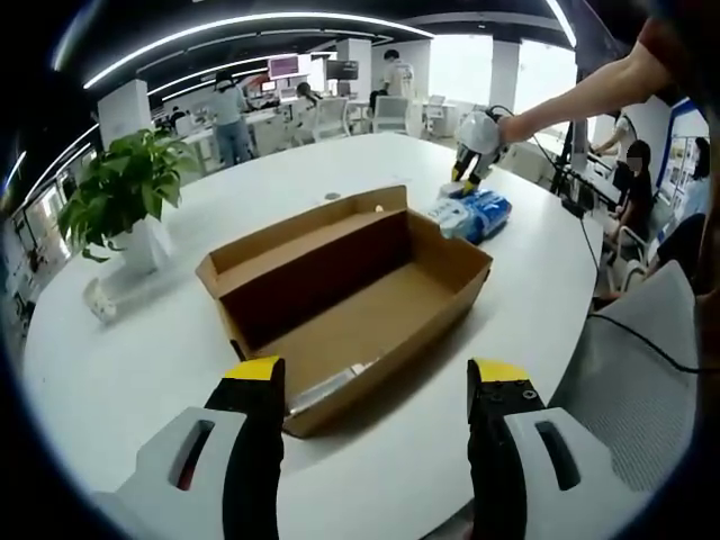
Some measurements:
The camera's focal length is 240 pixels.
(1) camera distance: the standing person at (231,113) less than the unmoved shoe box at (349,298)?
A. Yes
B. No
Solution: B
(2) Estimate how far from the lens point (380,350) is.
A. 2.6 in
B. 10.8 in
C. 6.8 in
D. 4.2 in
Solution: B
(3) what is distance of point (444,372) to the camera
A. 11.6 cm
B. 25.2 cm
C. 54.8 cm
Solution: B
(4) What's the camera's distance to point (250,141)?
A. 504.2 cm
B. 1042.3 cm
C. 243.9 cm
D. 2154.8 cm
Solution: C
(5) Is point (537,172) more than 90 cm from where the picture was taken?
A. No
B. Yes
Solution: B
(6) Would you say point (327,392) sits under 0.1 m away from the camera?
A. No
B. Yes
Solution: A
